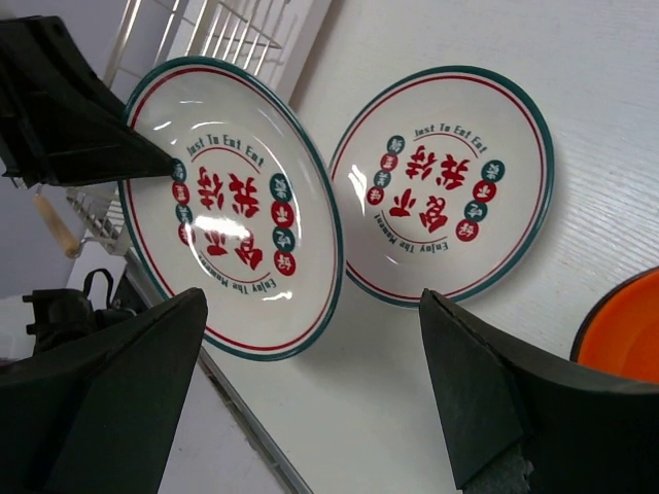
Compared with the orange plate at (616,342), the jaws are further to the left in the image.
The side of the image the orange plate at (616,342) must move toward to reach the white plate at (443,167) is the left.
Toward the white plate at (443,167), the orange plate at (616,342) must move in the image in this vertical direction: up.
